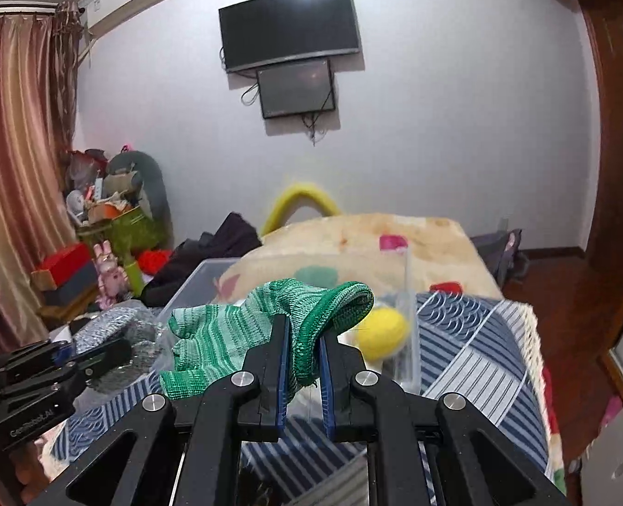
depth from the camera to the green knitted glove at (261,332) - 0.12 meters.
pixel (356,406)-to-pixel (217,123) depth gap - 1.39 meters.
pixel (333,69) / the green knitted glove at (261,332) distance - 1.51 meters.
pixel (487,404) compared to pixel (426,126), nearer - Pixel (487,404).
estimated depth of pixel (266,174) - 1.57 meters.
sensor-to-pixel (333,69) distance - 1.26 meters.
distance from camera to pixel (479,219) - 1.52 meters.
